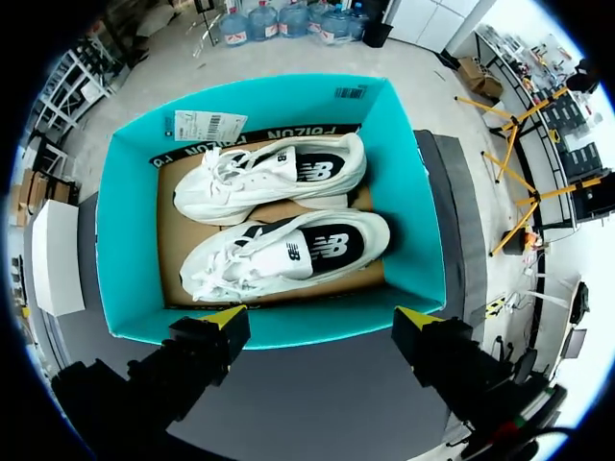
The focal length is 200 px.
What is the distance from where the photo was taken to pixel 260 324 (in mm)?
204

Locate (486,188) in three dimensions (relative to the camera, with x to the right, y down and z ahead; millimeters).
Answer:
(1439, -417, 1292)

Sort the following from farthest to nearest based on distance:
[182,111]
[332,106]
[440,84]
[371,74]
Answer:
[440,84] → [371,74] → [332,106] → [182,111]

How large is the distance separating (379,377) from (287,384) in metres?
0.173

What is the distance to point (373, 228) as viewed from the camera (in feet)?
0.766

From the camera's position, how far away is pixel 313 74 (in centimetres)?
17.9

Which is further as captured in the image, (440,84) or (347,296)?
(440,84)

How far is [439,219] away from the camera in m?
0.349

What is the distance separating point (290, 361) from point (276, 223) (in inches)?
9.35

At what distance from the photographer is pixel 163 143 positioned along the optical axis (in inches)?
8.88

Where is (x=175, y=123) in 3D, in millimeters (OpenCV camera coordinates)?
(-206, -159, 194)

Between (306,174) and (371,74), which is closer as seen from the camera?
(306,174)

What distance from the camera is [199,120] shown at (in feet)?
0.689

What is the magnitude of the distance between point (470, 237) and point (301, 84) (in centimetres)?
43.1

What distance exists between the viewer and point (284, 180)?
213 mm

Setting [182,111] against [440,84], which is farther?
[440,84]

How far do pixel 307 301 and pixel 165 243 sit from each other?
0.270 m

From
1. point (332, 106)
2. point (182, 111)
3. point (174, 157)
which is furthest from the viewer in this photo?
point (174, 157)

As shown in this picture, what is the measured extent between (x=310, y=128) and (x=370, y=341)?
377mm

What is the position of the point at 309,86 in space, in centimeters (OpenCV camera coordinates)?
(-1.5, -18.5, 20.0)

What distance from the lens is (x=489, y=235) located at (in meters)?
1.250

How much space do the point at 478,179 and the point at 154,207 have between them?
1972 millimetres

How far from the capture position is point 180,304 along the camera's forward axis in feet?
0.898
